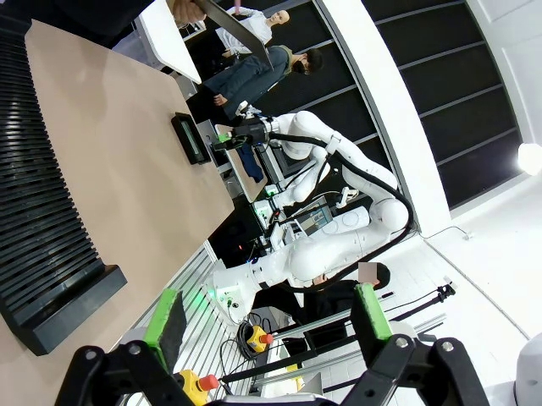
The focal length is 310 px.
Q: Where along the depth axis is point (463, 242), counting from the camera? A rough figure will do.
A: 13 feet
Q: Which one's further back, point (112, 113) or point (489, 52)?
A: Point (489, 52)
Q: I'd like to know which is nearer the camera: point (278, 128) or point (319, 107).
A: Point (278, 128)
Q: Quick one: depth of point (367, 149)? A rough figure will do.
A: 16 feet
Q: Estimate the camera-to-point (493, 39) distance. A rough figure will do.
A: 12 feet
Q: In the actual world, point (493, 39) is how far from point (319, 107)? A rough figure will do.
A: 12 feet
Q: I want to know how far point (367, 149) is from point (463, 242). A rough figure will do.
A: 7 feet
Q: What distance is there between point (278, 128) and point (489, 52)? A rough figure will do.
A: 18 feet
